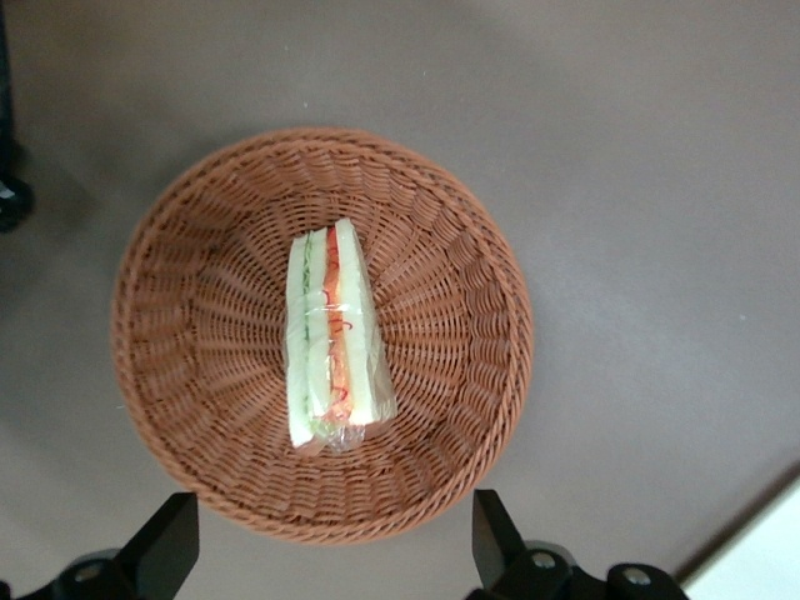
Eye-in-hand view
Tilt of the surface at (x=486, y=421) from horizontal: 66°
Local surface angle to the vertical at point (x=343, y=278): 41°
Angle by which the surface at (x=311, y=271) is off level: 52°
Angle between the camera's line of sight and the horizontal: 82°
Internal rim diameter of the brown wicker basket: 27.5 centimeters
